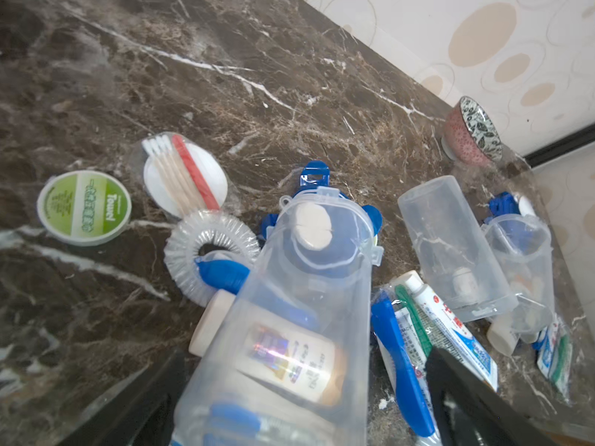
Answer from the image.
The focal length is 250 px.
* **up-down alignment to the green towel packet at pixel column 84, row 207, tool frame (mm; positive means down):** -25
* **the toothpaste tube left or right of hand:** right
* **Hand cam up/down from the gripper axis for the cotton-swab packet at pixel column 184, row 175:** up
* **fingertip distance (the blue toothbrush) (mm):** 146
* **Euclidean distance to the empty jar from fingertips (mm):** 248
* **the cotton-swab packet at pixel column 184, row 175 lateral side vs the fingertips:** left
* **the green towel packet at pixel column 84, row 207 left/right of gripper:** left
